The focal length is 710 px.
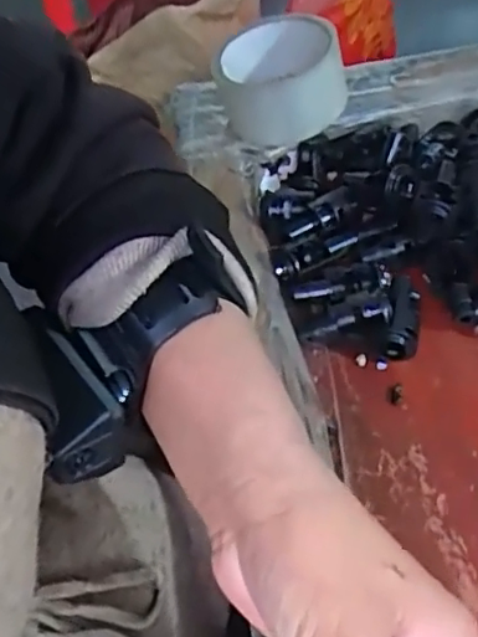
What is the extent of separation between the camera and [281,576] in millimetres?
199

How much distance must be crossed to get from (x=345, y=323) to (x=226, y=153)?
0.585 ft

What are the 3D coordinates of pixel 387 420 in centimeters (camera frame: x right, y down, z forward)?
(7.8, 5.3, 37.3)

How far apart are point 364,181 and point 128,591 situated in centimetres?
27.8

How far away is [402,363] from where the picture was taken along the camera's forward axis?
391 mm

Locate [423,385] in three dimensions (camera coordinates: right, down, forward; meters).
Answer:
(0.100, 0.036, 0.383)

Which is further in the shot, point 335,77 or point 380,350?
point 335,77

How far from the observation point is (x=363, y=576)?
20.3 cm

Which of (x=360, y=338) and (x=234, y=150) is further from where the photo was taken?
(x=234, y=150)

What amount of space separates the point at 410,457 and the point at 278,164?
0.796 feet

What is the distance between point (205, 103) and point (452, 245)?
22.6 cm

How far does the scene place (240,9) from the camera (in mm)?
783

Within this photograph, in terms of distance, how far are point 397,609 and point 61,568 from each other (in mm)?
136

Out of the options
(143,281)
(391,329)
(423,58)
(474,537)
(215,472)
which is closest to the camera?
(215,472)

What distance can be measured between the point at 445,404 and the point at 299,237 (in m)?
0.14

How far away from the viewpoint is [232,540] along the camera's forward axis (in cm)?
22.5

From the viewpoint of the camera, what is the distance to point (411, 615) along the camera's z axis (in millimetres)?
203

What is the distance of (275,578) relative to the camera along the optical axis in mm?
200

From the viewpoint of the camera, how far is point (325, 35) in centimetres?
50.0

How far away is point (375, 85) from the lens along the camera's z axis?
1.706 feet

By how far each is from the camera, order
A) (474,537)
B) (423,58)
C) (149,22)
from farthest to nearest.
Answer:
(149,22), (423,58), (474,537)

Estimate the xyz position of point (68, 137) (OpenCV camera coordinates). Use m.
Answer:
(-0.067, -0.071, 0.278)
